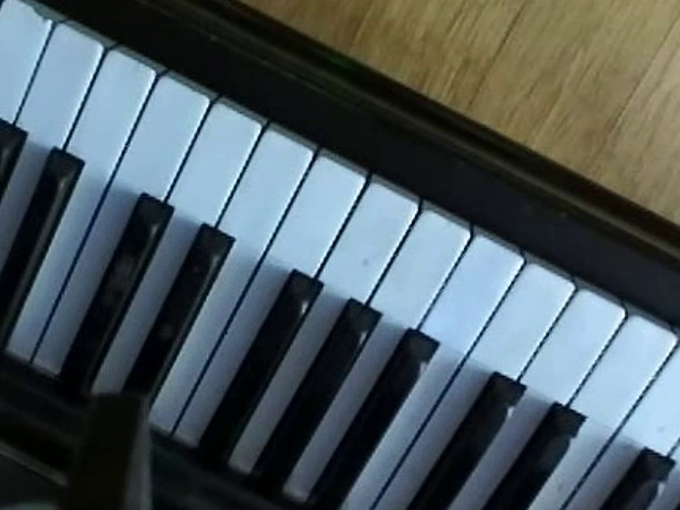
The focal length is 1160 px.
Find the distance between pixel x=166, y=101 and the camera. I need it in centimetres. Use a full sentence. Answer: From the lens, pixel x=166, y=101 is about 47.0 centimetres away.
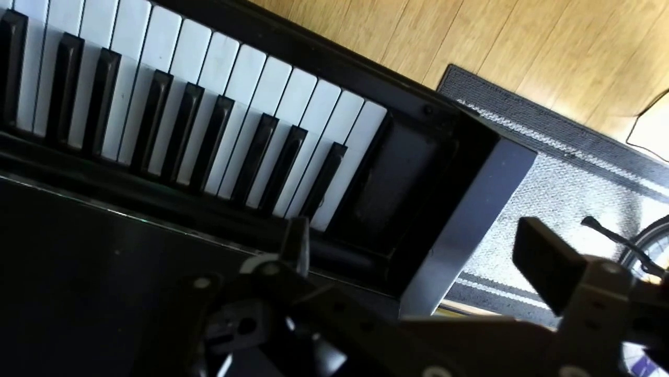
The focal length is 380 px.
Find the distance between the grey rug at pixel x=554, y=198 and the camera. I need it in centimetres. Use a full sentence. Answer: From the lens, the grey rug at pixel x=554, y=198 is about 134.7 centimetres away.
